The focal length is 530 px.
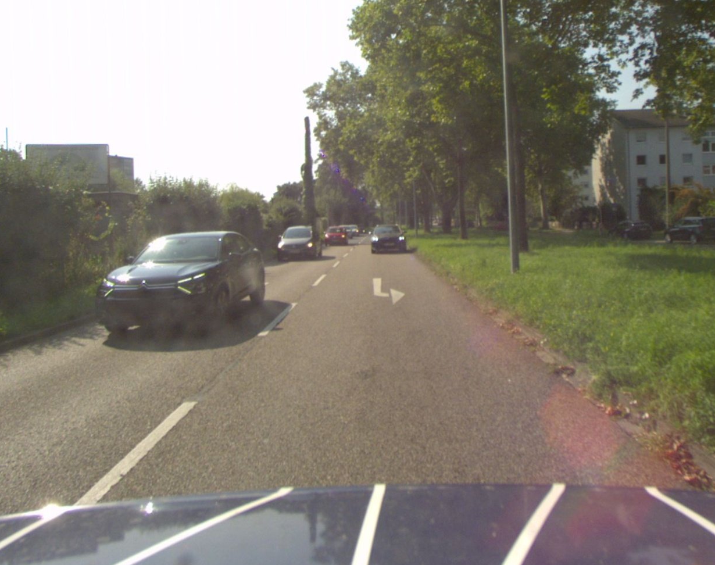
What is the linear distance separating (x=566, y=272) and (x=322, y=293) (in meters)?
5.63

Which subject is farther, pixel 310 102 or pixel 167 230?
pixel 310 102

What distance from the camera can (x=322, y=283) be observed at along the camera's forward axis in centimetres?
1504

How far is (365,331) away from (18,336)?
523cm

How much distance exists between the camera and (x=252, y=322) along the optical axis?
31.6ft

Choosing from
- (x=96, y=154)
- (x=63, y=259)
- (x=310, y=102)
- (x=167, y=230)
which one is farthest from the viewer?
(x=310, y=102)

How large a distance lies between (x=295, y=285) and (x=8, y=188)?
7008 millimetres

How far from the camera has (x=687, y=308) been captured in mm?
6829

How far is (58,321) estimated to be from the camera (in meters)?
9.56

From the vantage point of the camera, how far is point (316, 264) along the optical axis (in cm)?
2215

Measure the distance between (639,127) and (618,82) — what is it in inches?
2063

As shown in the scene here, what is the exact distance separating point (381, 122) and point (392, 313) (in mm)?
20764

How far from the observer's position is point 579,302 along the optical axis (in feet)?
22.0

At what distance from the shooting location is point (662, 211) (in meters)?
46.8

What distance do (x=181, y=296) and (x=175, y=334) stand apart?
1252mm

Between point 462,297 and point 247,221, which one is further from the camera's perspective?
point 247,221

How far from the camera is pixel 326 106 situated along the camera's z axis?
4479 centimetres

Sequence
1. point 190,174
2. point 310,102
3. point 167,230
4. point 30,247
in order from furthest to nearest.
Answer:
1. point 310,102
2. point 190,174
3. point 167,230
4. point 30,247

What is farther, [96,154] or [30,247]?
[96,154]

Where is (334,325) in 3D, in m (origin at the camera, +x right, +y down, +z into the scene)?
(-0.34, 0.68, 8.98)

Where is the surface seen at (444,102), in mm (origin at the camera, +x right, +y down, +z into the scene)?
(3147, -6377, 17966)

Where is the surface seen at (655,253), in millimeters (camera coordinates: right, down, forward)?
(9358, -935, 16109)

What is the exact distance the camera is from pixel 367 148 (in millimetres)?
28278
